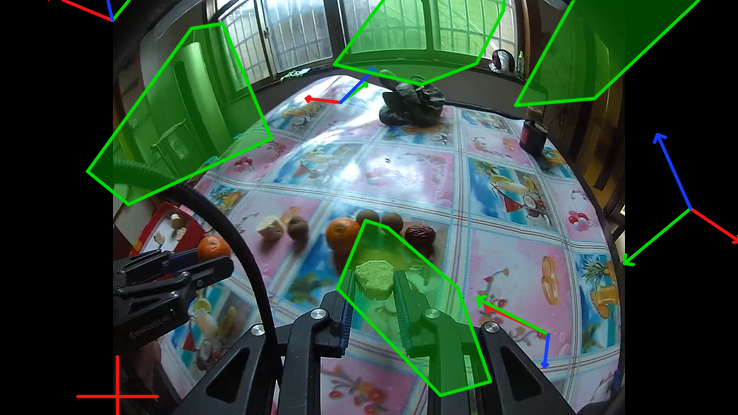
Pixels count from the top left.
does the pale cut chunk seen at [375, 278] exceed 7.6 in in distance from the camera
nope
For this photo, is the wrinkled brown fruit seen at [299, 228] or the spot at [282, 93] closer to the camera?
the wrinkled brown fruit seen at [299, 228]
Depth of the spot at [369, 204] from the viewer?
about 8.7 in
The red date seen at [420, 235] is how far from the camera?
about 6.7 in
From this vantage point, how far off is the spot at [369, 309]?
about 5.8 in
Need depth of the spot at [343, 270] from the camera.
about 6.8 in
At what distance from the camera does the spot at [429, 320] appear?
about 2.8 in
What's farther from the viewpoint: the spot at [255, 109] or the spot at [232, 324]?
the spot at [255, 109]
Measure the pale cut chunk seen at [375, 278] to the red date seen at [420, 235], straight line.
about 2.8 in
